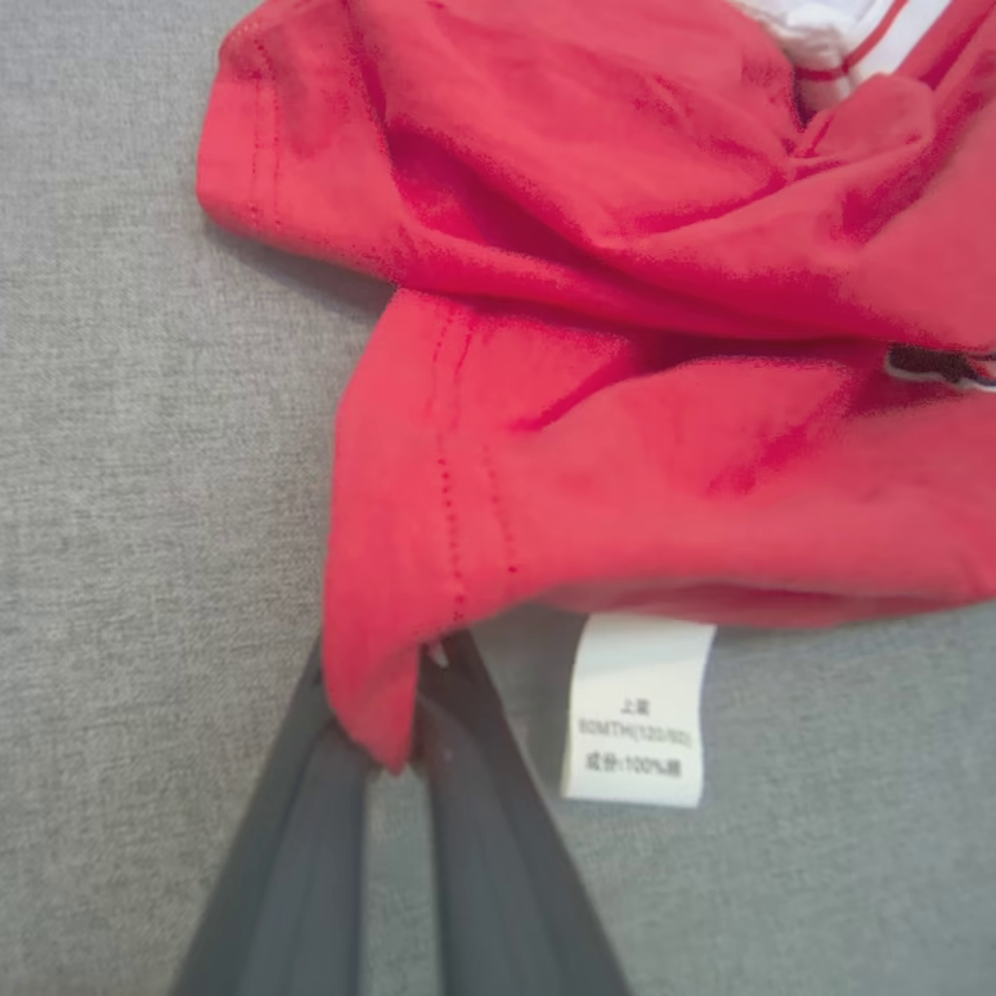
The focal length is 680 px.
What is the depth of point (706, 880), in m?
0.128
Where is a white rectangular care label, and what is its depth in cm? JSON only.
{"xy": [638, 710], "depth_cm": 11.0}
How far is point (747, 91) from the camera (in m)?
0.149
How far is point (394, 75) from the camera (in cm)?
14.0
